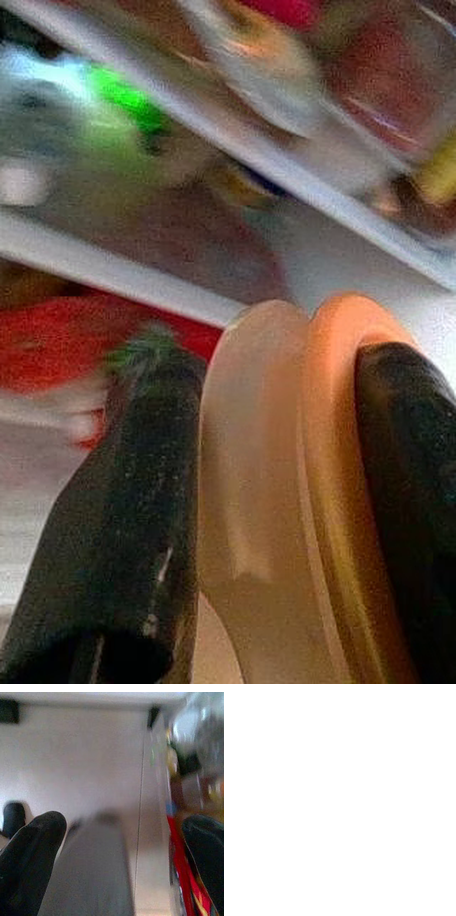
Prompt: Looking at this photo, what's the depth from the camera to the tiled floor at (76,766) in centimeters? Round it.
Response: 60 cm.

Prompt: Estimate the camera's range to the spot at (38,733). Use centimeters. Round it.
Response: 58 cm.

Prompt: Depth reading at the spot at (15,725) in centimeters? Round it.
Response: 58 cm.

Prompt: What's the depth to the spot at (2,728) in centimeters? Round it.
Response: 58 cm.

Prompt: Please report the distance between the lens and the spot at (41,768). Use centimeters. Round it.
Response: 60 cm.

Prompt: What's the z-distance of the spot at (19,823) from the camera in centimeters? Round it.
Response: 57 cm.

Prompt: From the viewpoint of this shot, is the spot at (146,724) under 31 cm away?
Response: No.

